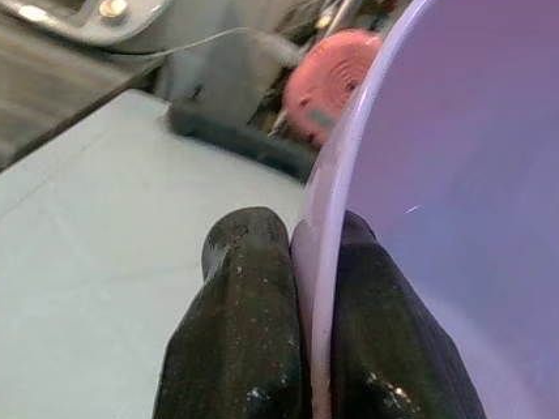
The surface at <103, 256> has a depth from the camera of 32.3 centimetres.
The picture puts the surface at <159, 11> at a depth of 76.4 centimetres.
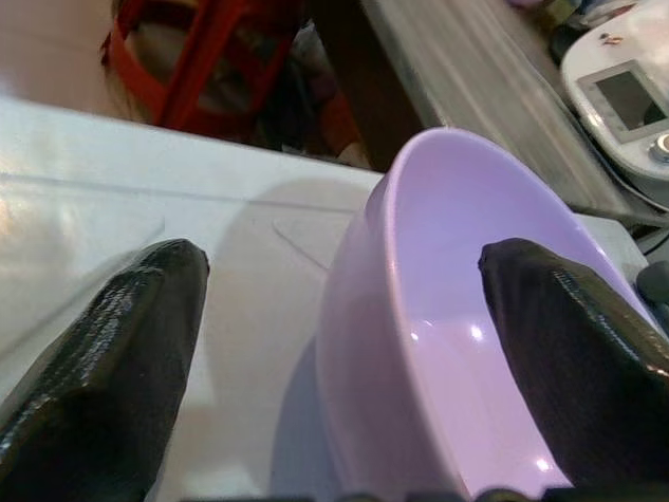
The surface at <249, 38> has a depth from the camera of 87.4 centimetres.
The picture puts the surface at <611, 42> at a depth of 57.6 centimetres.
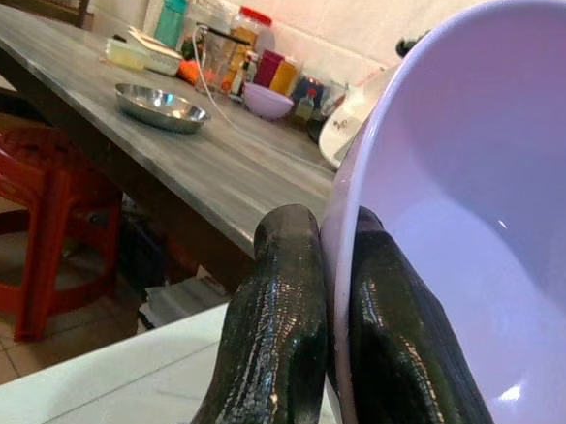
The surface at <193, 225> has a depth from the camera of 45.5 centimetres.
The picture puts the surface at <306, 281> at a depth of 6.3 centimetres.
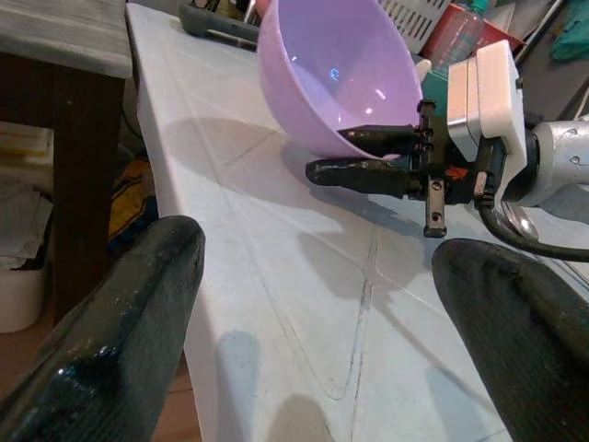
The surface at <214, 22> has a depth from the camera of 57.1 centimetres.
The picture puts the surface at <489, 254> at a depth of 8.3 centimetres.
